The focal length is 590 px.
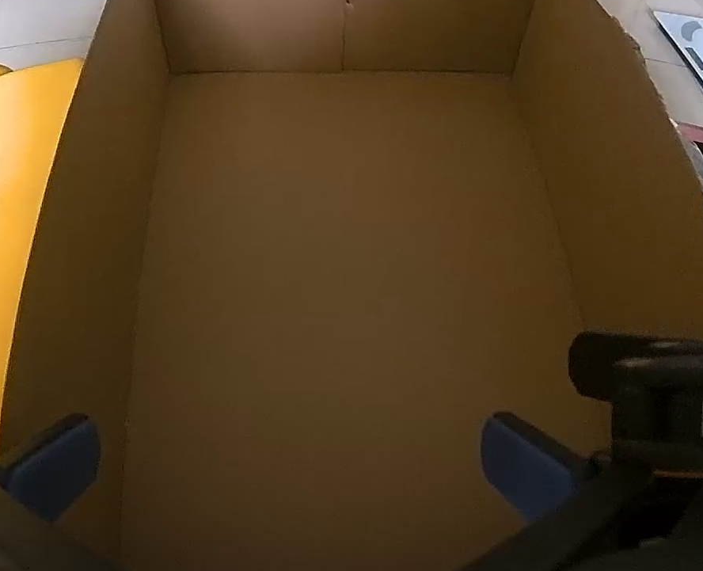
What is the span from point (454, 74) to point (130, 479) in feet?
1.029

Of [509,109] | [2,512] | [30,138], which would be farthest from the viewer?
[509,109]

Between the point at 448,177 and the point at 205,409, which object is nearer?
the point at 205,409

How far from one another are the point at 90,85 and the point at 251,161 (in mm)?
130

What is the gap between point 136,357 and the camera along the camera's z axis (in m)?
0.268

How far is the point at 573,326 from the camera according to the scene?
0.294 m

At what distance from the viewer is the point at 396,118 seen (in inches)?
13.86

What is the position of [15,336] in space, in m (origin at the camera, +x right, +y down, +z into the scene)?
(-0.093, 0.014, 0.146)

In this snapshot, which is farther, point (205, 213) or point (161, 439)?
point (205, 213)

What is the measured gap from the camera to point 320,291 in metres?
0.293

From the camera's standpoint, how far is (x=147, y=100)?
0.984ft

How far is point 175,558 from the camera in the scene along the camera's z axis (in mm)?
226

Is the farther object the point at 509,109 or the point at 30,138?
the point at 509,109

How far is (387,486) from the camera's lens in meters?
0.250

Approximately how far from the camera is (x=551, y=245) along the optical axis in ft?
1.040

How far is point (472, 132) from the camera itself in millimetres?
351

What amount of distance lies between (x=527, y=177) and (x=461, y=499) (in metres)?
0.191

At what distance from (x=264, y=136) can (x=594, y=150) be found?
0.187 metres

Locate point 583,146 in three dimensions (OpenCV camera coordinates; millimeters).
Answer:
(122, -72, 287)

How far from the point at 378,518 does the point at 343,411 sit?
0.168ft

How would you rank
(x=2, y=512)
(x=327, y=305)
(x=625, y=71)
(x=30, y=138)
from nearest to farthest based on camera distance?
(x=2, y=512)
(x=625, y=71)
(x=327, y=305)
(x=30, y=138)

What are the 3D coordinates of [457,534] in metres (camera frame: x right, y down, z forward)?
(0.049, 0.109, 0.242)

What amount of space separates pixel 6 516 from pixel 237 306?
217 millimetres
